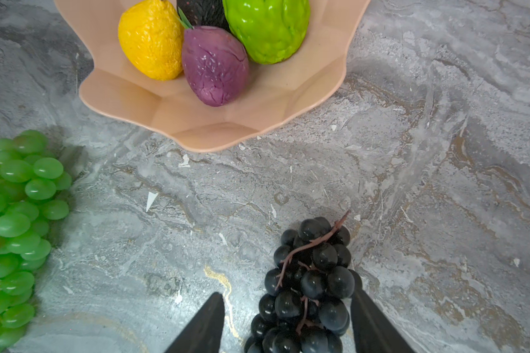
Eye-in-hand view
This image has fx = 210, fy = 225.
I'm about to grab the small purple ball at x=213, y=55. How wide is it? Roughly is fine.
I'd say 0.05 meters.

please estimate depth for the bumpy lime-green ball at x=267, y=24
Roughly is fine.
0.16 meters or so.

How far are the small purple ball at x=213, y=55 and the bumpy lime-green ball at x=267, y=24 from each other? Roughly is fine.
They're about 0.05 meters apart.

What's the z-distance of the small purple ball at x=213, y=55 from the camera? Roughly is fine.
About 0.16 meters.

